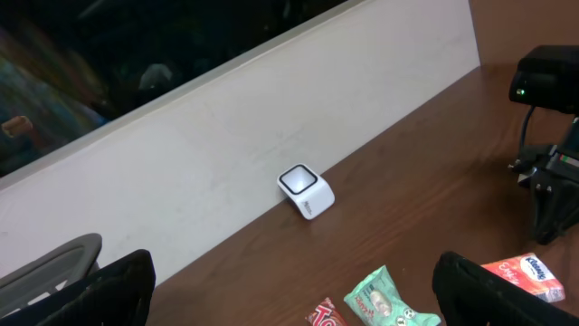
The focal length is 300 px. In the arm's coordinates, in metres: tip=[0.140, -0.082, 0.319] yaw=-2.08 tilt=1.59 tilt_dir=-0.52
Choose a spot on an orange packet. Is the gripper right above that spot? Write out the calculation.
Orange packet: pixel (521, 270)
Where the gripper would land: below the picture
Offset right in the picture ≈ 0.185 m
Offset up in the picture ≈ 0.205 m
Picture right, in the arm's axes = (cos(yaw), sin(yaw)) = (cos(-2.08), sin(-2.08)) = (-0.487, -0.873)
Picture up, in the arm's axes = (-sin(yaw), cos(yaw)) = (0.873, -0.487)
Move = offset right · picture right + offset up · picture up = 0.185 · (-0.487, -0.873) + 0.205 · (0.873, -0.487) = (0.089, -0.261) m
Goal = tip + move = (0.140, -0.082) + (0.089, -0.261) = (0.229, -0.343) m
Distance to move = √(0.089² + (-0.261)²) = 0.276 m
Lined up (within 0.02 m)? 0.276 ≥ 0.02, so no
